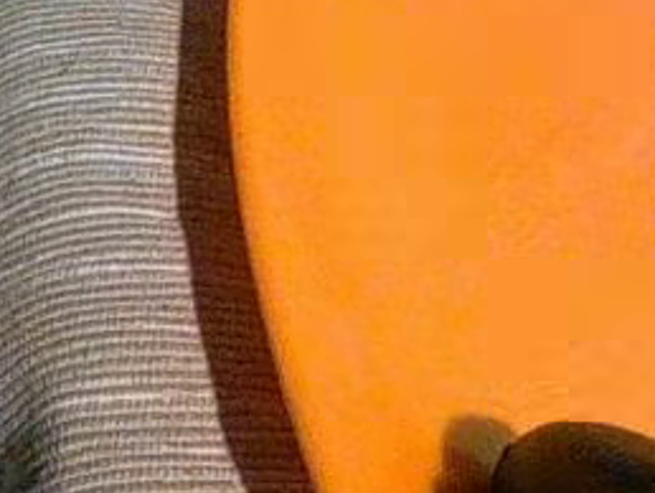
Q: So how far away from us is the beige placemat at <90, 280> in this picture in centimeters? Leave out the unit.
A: 10.4
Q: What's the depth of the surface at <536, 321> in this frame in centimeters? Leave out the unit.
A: 12.9
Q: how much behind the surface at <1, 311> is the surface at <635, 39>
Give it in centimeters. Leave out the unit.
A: 7.6
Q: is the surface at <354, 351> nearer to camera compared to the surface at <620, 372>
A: Yes
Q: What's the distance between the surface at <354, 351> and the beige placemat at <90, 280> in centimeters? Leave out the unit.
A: 2.8
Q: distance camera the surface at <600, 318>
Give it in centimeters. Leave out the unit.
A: 13.7
